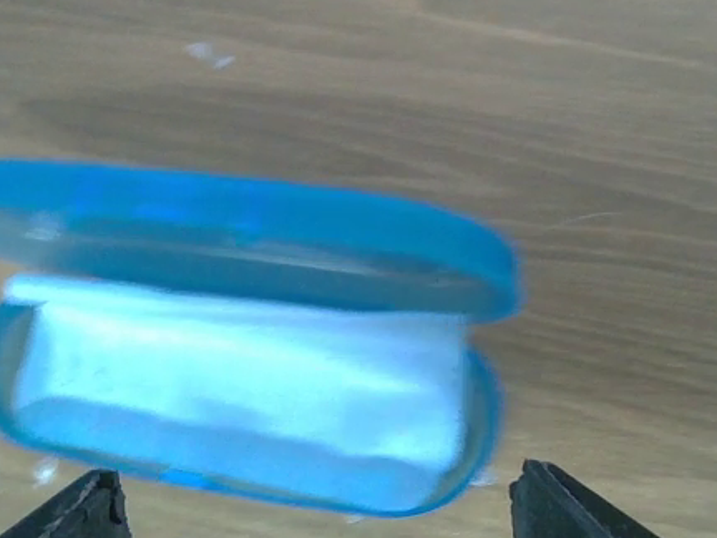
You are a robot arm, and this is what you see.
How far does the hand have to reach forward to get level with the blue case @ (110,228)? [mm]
74 millimetres
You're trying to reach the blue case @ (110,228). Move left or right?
Left
